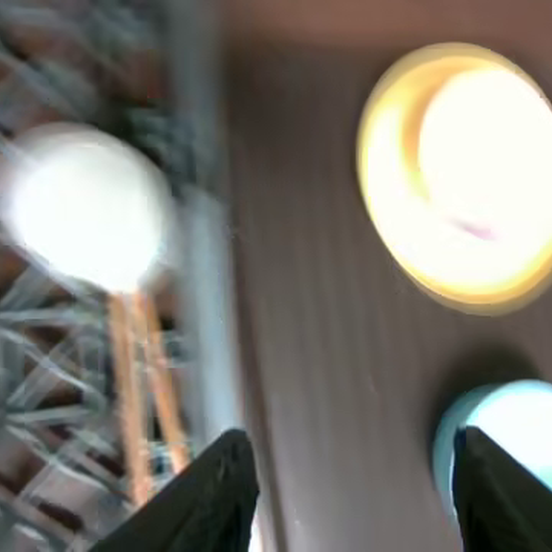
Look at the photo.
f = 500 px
<question>Is 300 millimetres more than the distance from the fingertips to the cup seen at (83, 207)?</question>
<answer>yes</answer>
